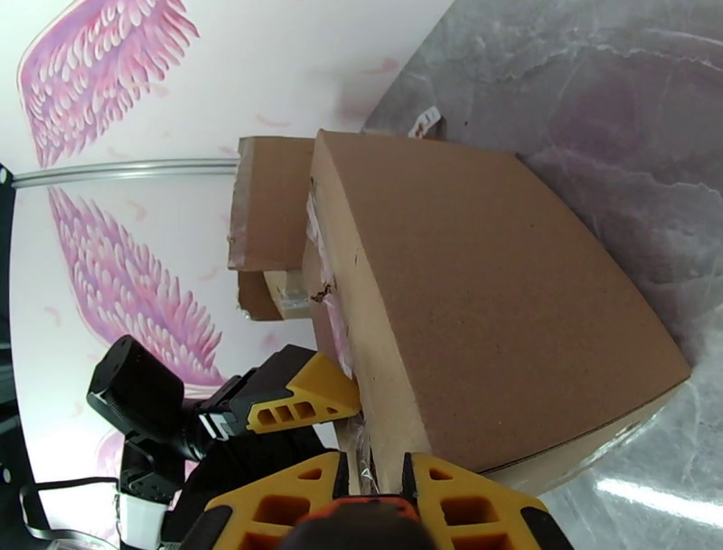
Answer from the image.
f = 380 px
Query: How far does the camera sit from point (247, 206)? Reply in plain English.
Result: 16.2 in or so.
Query: How far does the camera sit from point (117, 101)? Reply in plain English.
Result: 19.7 in or so.
Query: How far does the camera sit from point (103, 98)? Reply in plain English.
Result: 18.8 in or so.
